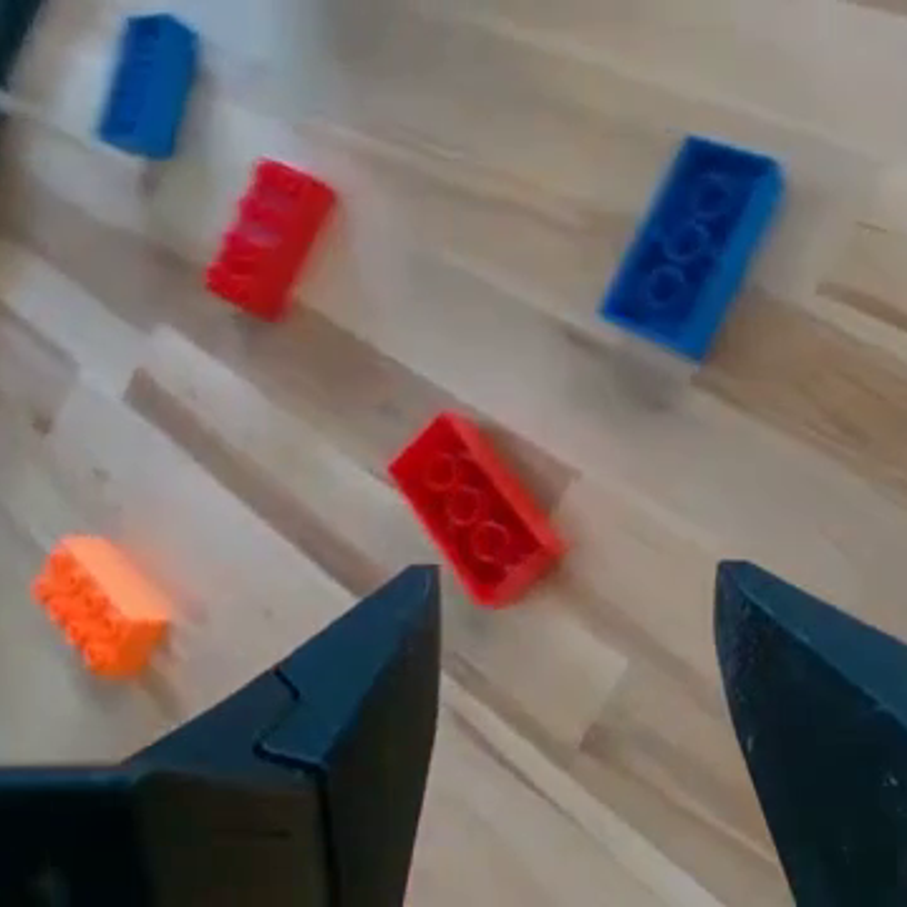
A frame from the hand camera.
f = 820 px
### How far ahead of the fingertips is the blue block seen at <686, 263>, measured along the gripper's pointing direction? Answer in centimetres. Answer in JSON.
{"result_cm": 16.6}

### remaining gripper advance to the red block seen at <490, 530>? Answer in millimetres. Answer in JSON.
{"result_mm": 154}

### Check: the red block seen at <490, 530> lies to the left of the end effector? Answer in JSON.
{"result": true}

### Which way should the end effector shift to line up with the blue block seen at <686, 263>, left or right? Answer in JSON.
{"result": "right"}

